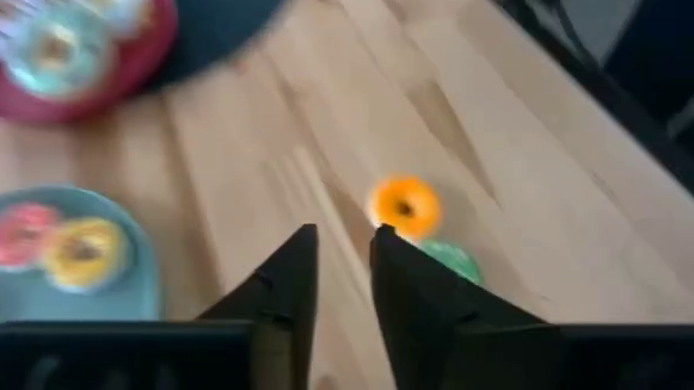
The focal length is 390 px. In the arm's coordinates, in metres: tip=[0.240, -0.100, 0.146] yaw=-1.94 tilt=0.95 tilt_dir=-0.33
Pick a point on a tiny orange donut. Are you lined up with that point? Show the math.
Tiny orange donut: at (405, 206)
Where the gripper would land if lowered vertically: (347, 348)
Error right in the image ≈ 0.043 m
Error up in the image ≈ 0.084 m
Image right, in the arm's axes = (cos(yaw), sin(yaw)) = (cos(-1.94), sin(-1.94)) = (-0.361, -0.933)
Image up, in the arm's axes = (-sin(yaw), cos(yaw)) = (0.933, -0.361)
Move = error right × image right + error up × image up = 0.043 × (-0.361, -0.933) + 0.084 × (0.933, -0.361) = (0.063, -0.070) m
New position = tip + move = (0.240, -0.100) + (0.063, -0.070) = (0.303, -0.170) m
Length of the move = √(0.063² + (-0.070)²) = 0.094 m
Lined up (within 0.02 m)? 0.094 ≥ 0.02, so no
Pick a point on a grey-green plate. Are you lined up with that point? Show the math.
Grey-green plate: at (20, 298)
Where the gripper would land if lowered vertically: (347, 348)
Error right in the image ≈ -0.211 m
Error up in the image ≈ 0.031 m
Image right, in the arm's axes = (cos(yaw), sin(yaw)) = (cos(-1.94), sin(-1.94)) = (-0.361, -0.933)
Image up, in the arm's axes = (-sin(yaw), cos(yaw)) = (0.933, -0.361)
Move = error right × image right + error up × image up = -0.211 × (-0.361, -0.933) + 0.031 × (0.933, -0.361) = (0.105, 0.186) m
New position = tip + move = (0.240, -0.100) + (0.105, 0.186) = (0.345, 0.086) m
Length of the move = √(0.105² + 0.186²) = 0.214 m
Lined up (within 0.02 m)? 0.214 ≥ 0.02, so no
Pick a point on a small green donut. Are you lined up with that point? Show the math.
Small green donut: at (61, 54)
Where the gripper would land if lowered vertically: (347, 348)
Error right in the image ≈ -0.217 m
Error up in the image ≈ 0.210 m
Image right, in the arm's axes = (cos(yaw), sin(yaw)) = (cos(-1.94), sin(-1.94)) = (-0.361, -0.933)
Image up, in the arm's axes = (-sin(yaw), cos(yaw)) = (0.933, -0.361)
Move = error right × image right + error up × image up = -0.217 × (-0.361, -0.933) + 0.210 × (0.933, -0.361) = (0.274, 0.127) m
New position = tip + move = (0.240, -0.100) + (0.274, 0.127) = (0.514, 0.027) m
Length of the move = √(0.274² + 0.127²) = 0.302 m
Lined up (within 0.02 m)? 0.302 ≥ 0.02, so no
